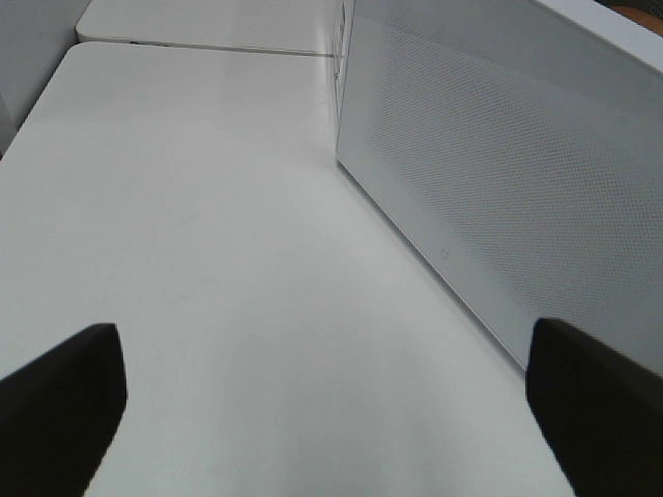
more distant of the point at [163, 364] / the point at [308, 163] = The point at [308, 163]
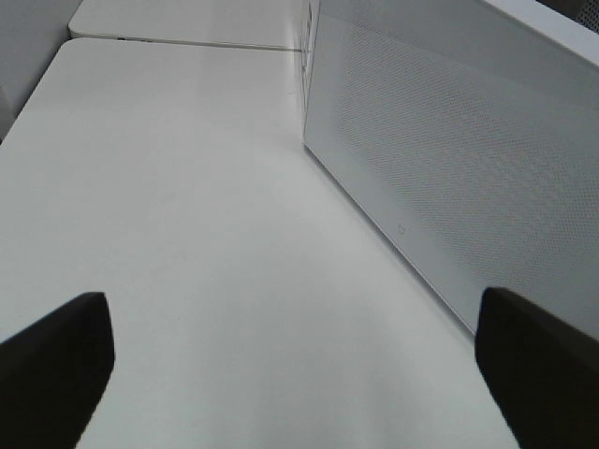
more distant of the point at [38, 152] / the point at [415, 431] = The point at [38, 152]
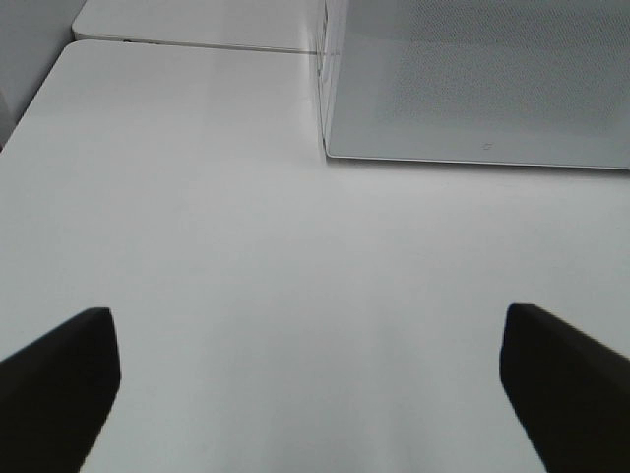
more distant of the point at [257, 45] / the point at [470, 256] = The point at [257, 45]
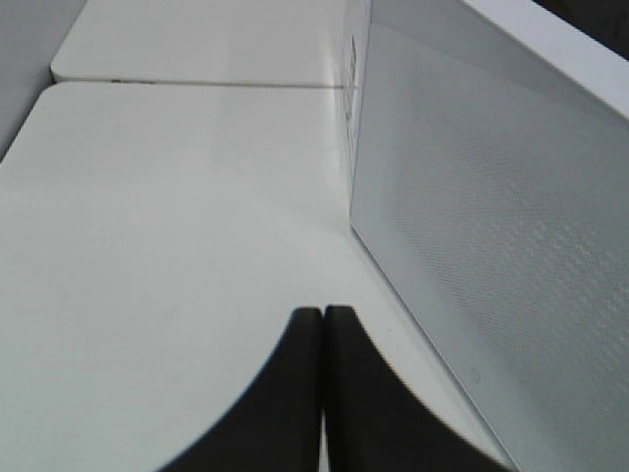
more distant of the point at [451, 352] / the point at [331, 224] = The point at [331, 224]
